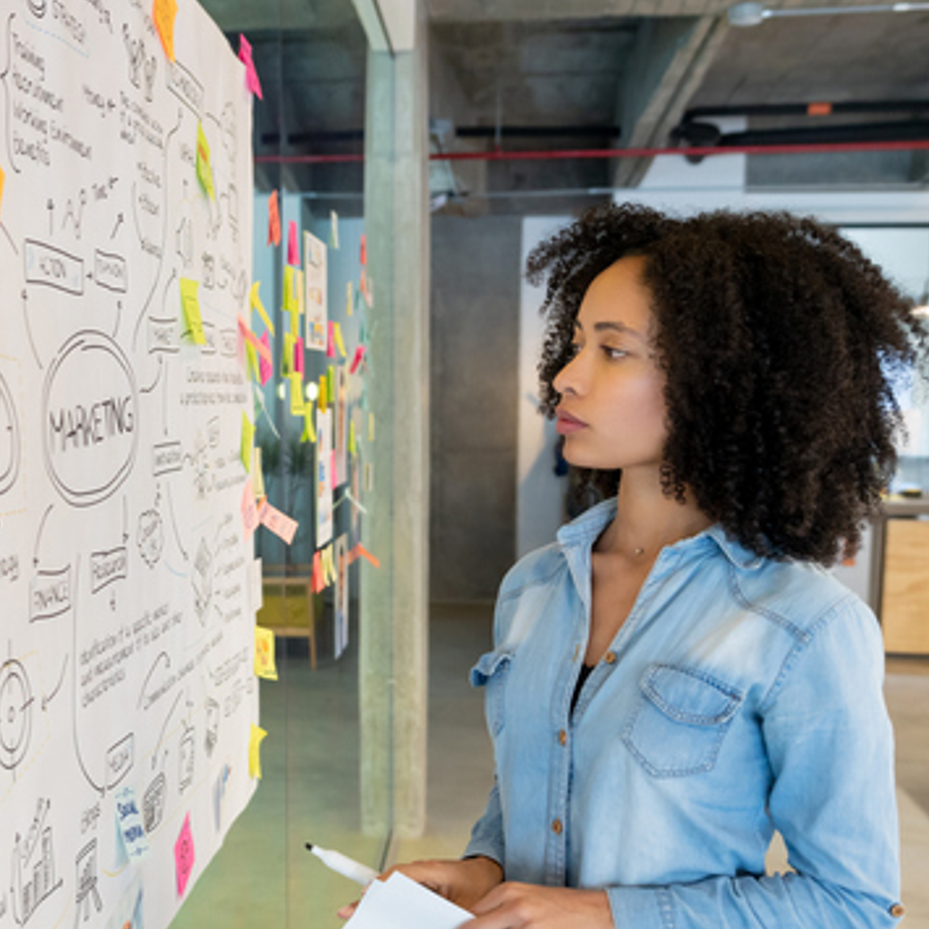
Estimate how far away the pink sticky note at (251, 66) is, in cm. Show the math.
Opposite edges: (240, 33), (257, 98)
Physical size ≈ 10.8 cm
Size in the image = √((257 − 240)² + (98 − 33)²) = 67 px
Focal length ≈ 1130 px
Depth = focal length × physical size ÷ size in the image = 1130 × 10.8 ÷ 67 = 182.1 cm
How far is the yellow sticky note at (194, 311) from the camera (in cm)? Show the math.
Opposite edges: (187, 278), (197, 345)
Physical size ≈ 8.7 cm
Size in the image = √((197 − 187)² + (345 − 278)²) = 68 px
Depth = focal length × physical size ÷ size in the image = 1130 × 8.7 ÷ 68 = 144.6 cm
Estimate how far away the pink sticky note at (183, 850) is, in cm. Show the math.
Opposite edges: (184, 818), (183, 896)
Physical size ≈ 10.0 cm
Size in the image = √((184 − 183)² + (896 − 818)²) = 78 px
Depth = focal length × physical size ÷ size in the image = 1130 × 10.0 ÷ 78 = 144.9 cm
